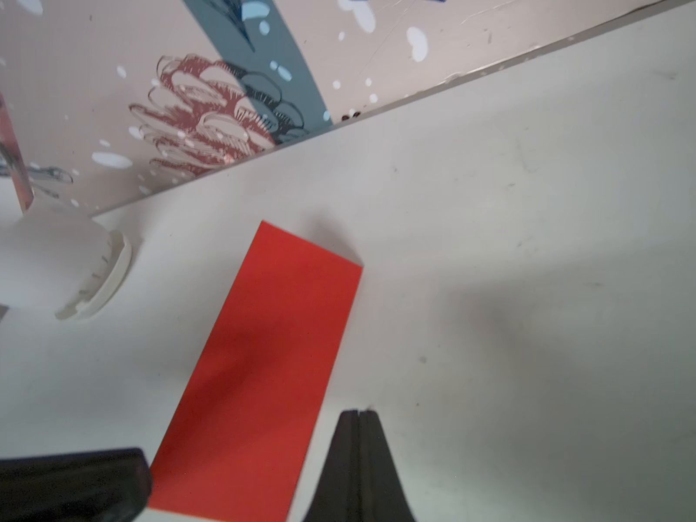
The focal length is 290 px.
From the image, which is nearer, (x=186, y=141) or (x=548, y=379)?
(x=548, y=379)

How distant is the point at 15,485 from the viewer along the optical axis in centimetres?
6.8

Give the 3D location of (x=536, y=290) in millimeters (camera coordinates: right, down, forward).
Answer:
(102, 15, 156)

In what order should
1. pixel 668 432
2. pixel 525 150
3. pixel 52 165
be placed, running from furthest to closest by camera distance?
pixel 52 165
pixel 525 150
pixel 668 432

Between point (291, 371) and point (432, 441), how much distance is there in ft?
0.28

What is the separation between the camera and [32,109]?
415 mm

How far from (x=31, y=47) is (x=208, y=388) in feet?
1.49

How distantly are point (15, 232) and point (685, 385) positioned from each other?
48.9cm

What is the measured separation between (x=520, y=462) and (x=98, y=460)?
6.05 inches

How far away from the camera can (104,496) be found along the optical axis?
7.9 centimetres

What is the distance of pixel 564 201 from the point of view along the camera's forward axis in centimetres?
17.0

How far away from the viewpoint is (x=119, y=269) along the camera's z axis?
365 millimetres

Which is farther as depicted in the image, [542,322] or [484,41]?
[484,41]

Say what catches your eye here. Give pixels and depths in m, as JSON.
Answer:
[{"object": "white cup", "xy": [27, 262], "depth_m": 0.298}]

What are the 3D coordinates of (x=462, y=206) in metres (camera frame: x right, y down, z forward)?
(0.080, -0.035, 0.200)

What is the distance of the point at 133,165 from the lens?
474 mm

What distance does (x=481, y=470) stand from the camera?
5.25 inches

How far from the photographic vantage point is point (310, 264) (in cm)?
19.1
